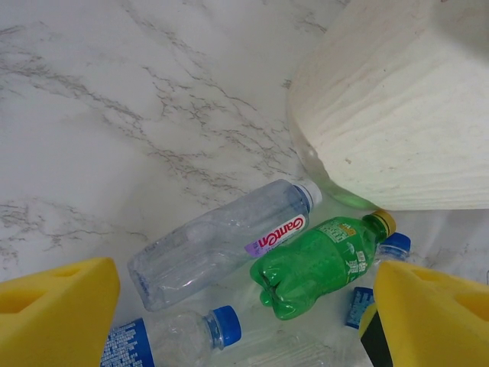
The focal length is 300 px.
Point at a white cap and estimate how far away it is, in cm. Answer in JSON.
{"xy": [308, 187], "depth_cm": 28.9}
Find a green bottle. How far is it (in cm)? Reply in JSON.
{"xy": [333, 254], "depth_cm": 26.4}
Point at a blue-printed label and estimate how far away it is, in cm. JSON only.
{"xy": [362, 298], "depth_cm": 31.5}
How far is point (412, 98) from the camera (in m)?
0.185
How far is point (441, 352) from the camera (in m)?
0.064
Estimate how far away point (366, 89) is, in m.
0.216
